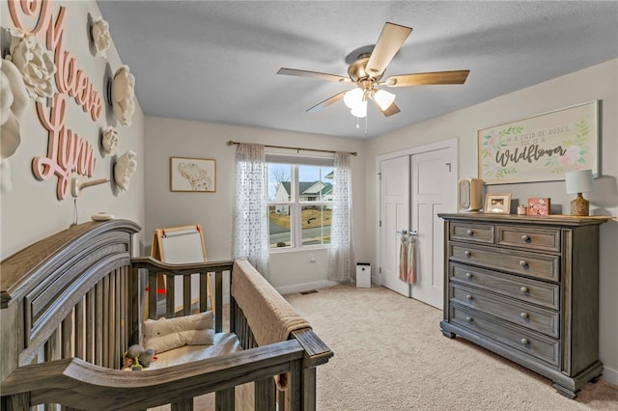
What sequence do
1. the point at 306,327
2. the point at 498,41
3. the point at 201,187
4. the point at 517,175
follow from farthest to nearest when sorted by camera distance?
the point at 201,187 > the point at 517,175 > the point at 498,41 > the point at 306,327

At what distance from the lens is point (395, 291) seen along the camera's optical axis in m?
4.00

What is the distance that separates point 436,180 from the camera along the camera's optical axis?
11.1 feet

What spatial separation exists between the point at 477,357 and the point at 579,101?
7.29 ft

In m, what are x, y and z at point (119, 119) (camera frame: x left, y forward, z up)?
(1.10, 1.62, 0.50)

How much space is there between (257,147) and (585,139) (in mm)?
3208

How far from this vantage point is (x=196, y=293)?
317 centimetres

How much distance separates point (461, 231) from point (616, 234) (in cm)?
100

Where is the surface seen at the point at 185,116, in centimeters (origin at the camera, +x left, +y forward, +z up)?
(142, 322, 103)

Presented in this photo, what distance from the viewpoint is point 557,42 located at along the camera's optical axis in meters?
1.75

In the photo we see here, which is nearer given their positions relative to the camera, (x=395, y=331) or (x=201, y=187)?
(x=395, y=331)

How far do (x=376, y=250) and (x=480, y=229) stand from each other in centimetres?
206

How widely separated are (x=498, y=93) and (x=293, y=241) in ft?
9.75

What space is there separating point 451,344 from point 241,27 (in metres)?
3.01

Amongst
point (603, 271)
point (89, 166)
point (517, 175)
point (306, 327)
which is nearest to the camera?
point (306, 327)

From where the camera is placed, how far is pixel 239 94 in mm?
2539

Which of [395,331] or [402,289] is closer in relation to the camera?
[395,331]

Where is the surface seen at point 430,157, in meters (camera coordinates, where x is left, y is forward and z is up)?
(-1.51, 3.47, 0.60)

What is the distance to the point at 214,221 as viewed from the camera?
3535mm

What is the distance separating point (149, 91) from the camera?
2492mm

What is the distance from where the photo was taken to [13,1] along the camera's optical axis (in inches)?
28.5

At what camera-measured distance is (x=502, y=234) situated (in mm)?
2297

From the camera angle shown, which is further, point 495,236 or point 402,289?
point 402,289
